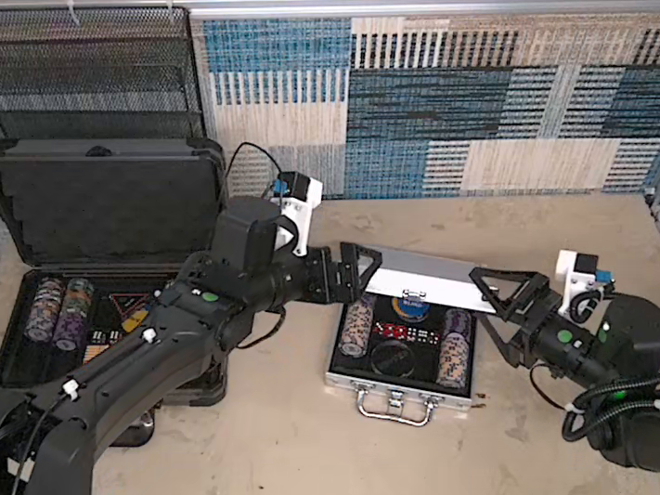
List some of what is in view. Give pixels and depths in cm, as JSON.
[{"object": "dark grey poker case", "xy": [86, 229], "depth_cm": 102.3}, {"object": "black mesh shelf rack", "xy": [29, 72], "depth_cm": 105.5}, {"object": "red dice row", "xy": [382, 328], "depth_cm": 104.1}, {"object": "blue orange chip stack", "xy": [39, 326], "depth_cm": 102.2}, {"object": "purple mixed chip stack", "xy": [70, 327], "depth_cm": 102.1}]
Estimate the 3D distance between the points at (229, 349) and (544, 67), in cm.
71.6
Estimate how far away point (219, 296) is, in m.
0.680
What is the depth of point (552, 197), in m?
1.251
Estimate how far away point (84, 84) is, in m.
1.080
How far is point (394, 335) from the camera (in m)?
1.040
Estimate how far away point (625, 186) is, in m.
1.263
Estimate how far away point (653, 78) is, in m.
1.088
